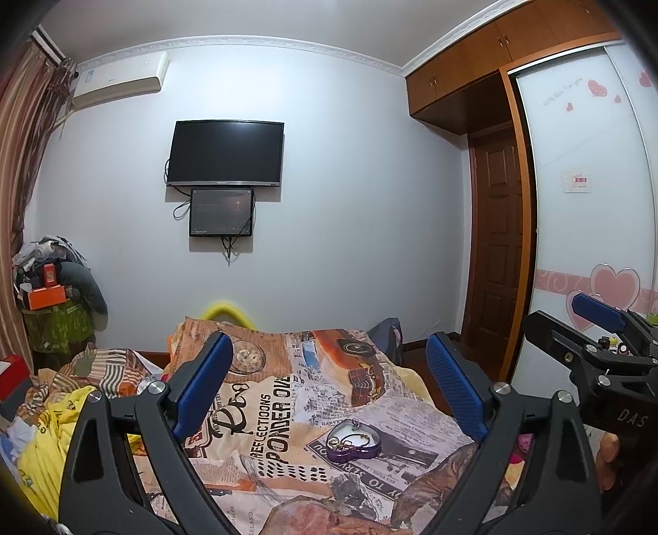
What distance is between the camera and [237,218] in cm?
141.1

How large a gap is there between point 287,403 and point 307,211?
4.267 feet

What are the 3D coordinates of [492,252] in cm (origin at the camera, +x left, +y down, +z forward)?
(-138.5, -10.8, 183.2)

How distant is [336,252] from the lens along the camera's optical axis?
1727mm

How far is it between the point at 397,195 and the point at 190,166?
147.6cm

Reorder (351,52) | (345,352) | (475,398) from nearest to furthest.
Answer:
(475,398) → (345,352) → (351,52)

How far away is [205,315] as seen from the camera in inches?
56.62

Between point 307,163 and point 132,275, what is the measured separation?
1385mm

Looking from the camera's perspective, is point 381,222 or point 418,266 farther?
point 418,266

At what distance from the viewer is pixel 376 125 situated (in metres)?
1.721

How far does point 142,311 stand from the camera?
1309mm

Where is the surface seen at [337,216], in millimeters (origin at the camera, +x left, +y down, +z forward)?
(-58, -332, 1699)

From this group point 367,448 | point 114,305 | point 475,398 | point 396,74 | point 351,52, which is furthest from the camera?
point 396,74

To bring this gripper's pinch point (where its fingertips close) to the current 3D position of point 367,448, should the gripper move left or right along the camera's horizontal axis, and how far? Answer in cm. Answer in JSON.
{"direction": "right", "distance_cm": 6.8}

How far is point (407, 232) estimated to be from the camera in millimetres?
1910

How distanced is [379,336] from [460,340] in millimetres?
1088

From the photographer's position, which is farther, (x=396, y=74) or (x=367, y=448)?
(x=396, y=74)

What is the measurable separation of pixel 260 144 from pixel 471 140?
189.8 centimetres

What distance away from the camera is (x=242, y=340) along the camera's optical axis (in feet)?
2.618

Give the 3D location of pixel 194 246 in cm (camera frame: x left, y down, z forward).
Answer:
(83.5, -11.7, 140.5)

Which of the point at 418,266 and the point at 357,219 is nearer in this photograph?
the point at 357,219

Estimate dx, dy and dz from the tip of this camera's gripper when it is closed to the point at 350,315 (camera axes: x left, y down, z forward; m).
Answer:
(-0.156, 0.332, 1.693)

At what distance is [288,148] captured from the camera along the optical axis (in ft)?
5.025

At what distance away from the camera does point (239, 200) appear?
1.403 metres

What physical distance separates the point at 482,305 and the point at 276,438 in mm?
2127

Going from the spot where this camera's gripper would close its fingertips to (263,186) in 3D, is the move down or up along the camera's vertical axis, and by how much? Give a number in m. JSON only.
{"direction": "up", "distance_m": 0.523}

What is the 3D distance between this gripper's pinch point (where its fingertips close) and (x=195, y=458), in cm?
42.2
